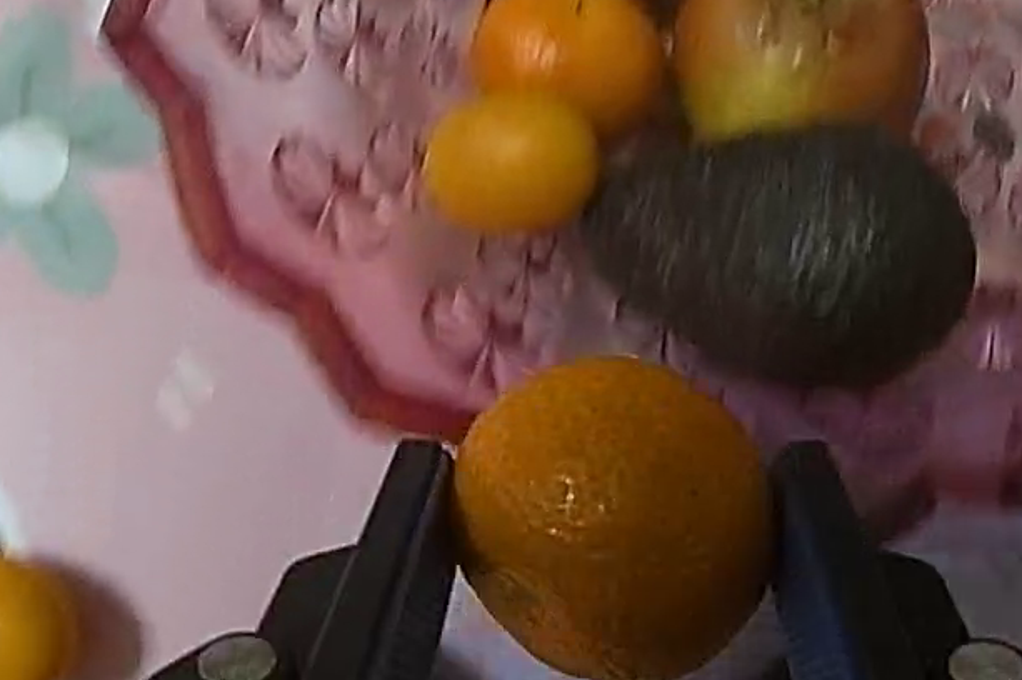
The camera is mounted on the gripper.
**Question:** If the photo were cut vertically halfway between the small orange @ [569, 37] and the avocado, would the avocado be on the left or right piece?
**Answer:** right

**Question:** Suppose this picture is shown in an ordinary, unmirrored preview. Does the avocado appear on the right or left side of the small orange @ [569, 37]?
**Answer:** right

